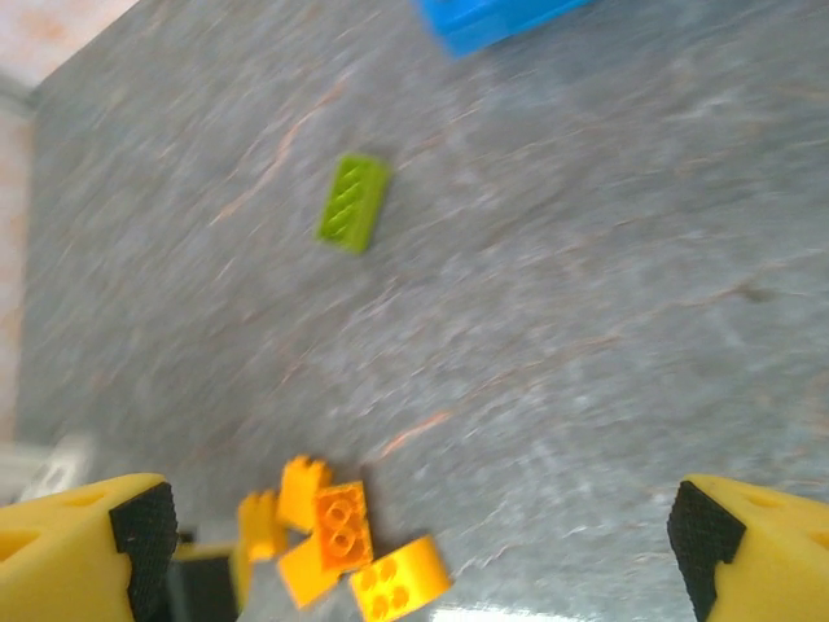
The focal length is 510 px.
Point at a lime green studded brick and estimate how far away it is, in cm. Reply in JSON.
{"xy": [352, 201], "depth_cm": 35.2}
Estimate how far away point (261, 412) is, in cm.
39.3
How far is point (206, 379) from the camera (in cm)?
43.0
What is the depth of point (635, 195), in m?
0.274
